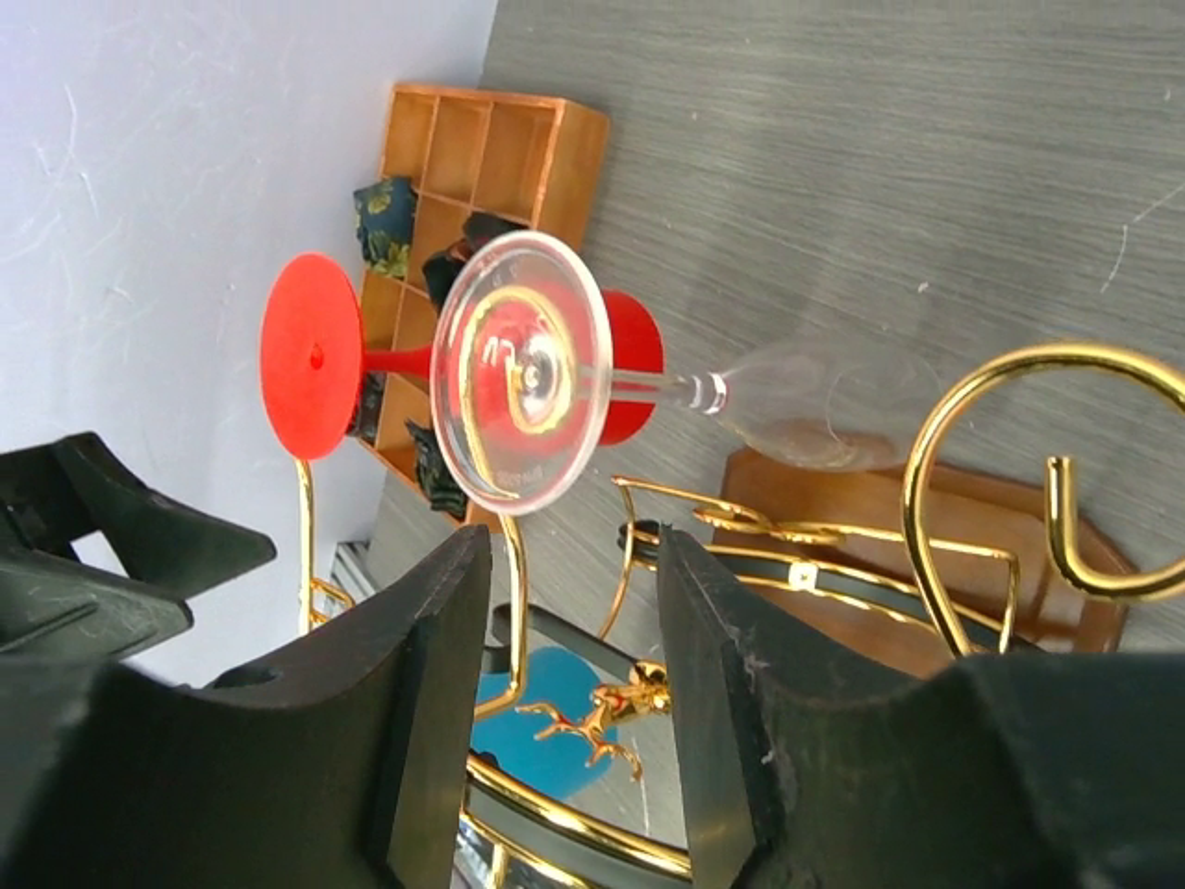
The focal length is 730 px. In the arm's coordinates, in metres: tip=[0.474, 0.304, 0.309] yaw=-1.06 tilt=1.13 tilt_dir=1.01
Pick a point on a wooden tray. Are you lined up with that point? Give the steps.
Wooden tray: pixel (976, 508)
Going straight down, the gripper lands at: (992, 509)
Error right in the picture: about -0.007 m
Error up in the picture: about 0.000 m
Picture right, in the arm's axes = (cos(yaw), sin(yaw)) = (cos(-1.06), sin(-1.06)) = (0.489, -0.872)
Picture up, in the arm's axes = (-sin(yaw), cos(yaw)) = (0.872, 0.489)
Move = error right * picture right + error up * picture up = -0.007 * (0.489, -0.872) + 0.000 * (0.872, 0.489) = (-0.003, 0.006) m
New position = tip + move = (0.474, 0.304) + (-0.003, 0.006) = (0.471, 0.310) m
Length of the move = sqrt((-0.003)^2 + 0.006^2) = 0.007 m
Lined up (within 0.02 m)? 0.007 < 0.02, so yes
